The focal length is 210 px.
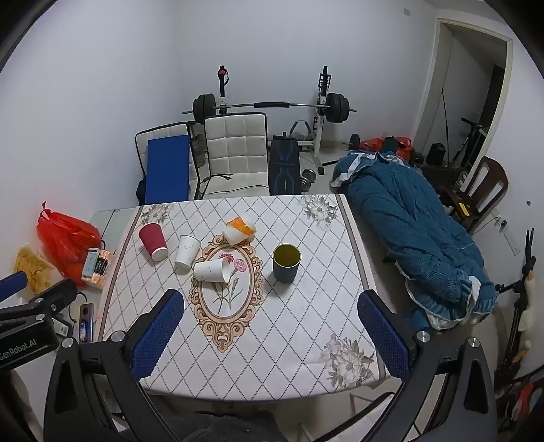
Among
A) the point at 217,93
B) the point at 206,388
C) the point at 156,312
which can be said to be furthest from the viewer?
the point at 217,93

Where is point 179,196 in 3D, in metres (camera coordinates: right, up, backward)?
(-0.549, 0.211, -1.172)

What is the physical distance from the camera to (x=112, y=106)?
78.2 cm

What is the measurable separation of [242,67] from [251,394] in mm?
2411

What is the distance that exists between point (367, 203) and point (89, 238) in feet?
5.470

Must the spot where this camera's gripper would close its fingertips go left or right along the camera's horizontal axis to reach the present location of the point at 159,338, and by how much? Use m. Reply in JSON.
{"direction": "left", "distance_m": 0.053}

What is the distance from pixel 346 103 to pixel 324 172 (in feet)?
2.574

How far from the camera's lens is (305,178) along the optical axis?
188.8 cm

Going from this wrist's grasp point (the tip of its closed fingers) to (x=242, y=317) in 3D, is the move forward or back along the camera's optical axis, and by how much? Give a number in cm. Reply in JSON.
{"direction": "forward", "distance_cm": 39.6}

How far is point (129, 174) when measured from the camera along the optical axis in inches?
43.75

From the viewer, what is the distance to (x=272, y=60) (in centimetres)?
159.3

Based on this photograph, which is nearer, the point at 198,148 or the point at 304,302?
the point at 304,302

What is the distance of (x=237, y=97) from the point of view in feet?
6.235

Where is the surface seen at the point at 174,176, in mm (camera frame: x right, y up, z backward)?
(-584, 338, -1165)

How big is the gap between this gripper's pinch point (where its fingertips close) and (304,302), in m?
0.464

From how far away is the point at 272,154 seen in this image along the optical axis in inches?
78.57

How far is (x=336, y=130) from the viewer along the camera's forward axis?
229.8 cm

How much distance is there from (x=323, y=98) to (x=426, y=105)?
1.592 meters

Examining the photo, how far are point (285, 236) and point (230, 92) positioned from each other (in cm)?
193.8

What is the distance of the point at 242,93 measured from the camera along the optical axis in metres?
1.873

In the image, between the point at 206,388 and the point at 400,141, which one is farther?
the point at 400,141

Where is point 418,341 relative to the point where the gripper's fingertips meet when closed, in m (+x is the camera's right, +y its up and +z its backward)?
(0.059, -0.008, 0.069)

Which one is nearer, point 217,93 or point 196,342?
point 196,342

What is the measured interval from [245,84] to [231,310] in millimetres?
2161

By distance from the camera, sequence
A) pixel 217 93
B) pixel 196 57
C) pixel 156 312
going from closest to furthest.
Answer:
pixel 156 312
pixel 196 57
pixel 217 93

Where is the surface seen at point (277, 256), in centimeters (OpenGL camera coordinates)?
(2.0, -6.5, -54.8)

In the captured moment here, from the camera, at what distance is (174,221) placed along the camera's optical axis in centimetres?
73.8
